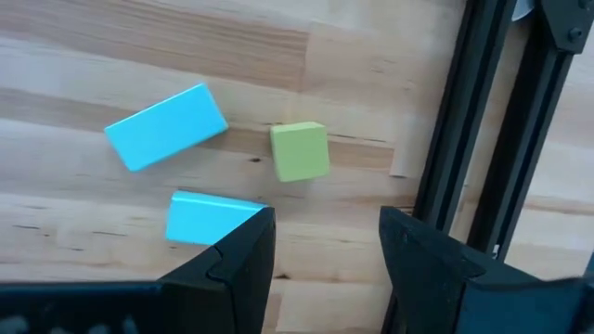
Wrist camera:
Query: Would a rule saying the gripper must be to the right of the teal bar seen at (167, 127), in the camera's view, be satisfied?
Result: Yes.
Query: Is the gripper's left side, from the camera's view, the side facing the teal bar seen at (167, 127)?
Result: Yes.
